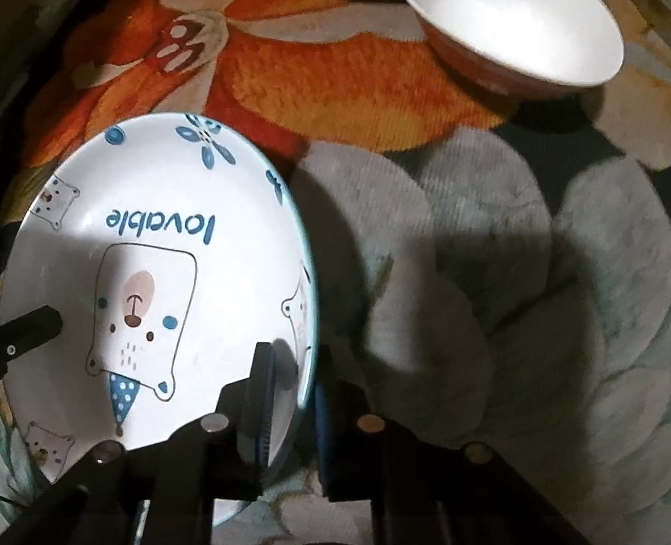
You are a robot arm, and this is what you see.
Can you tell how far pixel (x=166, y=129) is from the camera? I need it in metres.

0.133 m

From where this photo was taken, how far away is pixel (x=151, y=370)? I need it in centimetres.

13.8 cm

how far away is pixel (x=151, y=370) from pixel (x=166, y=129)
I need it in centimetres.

11.1 cm

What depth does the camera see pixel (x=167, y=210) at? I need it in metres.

0.148 m

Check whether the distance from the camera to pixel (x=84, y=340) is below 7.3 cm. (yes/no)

no

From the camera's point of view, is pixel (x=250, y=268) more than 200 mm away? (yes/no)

no

